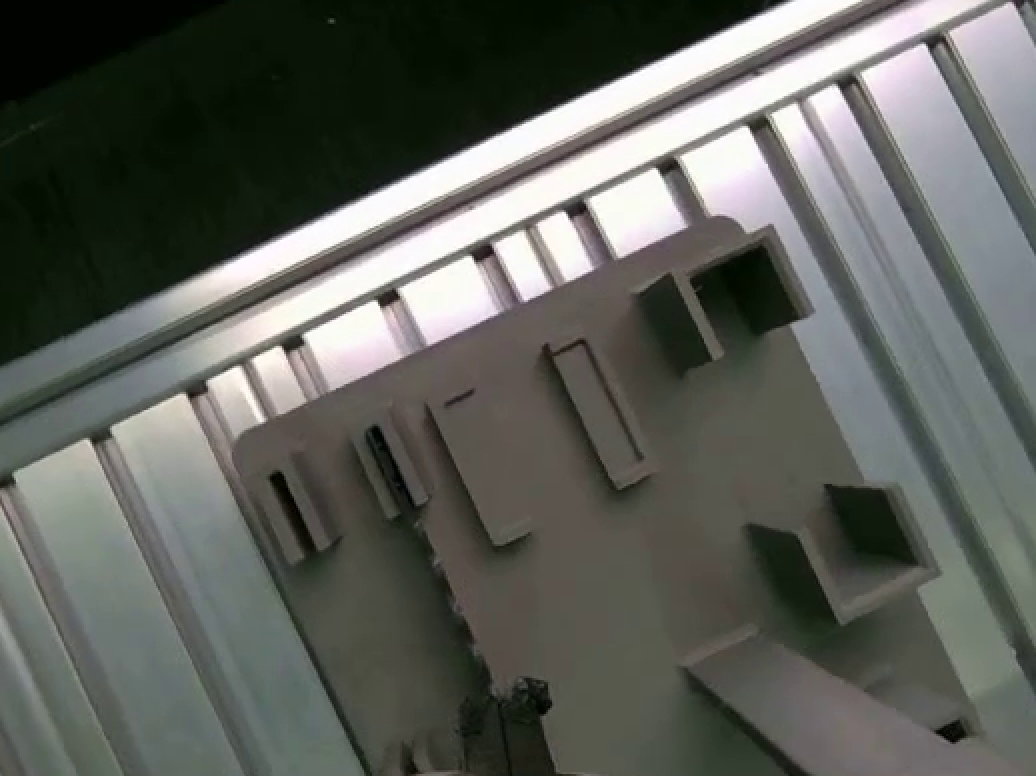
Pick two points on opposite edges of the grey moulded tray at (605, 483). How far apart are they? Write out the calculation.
True size ≈ 20.9 cm
Edges: (339, 701), (852, 458)
Size in pixels = √((852 − 339)² + (701 − 458)²) = 568 px
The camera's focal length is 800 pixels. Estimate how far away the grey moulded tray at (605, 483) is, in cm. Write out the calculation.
Distance from the camera = focal length × true size / size in pixels = 800 × 20.9 / 568 = 29.4 cm
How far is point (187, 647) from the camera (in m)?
0.289
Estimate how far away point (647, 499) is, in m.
0.289
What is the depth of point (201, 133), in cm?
112.4
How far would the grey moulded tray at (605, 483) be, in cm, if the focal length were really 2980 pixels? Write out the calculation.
Distance from the camera = focal length × true size / size in pixels = 2980 × 20.9 / 568 = 109.7 cm
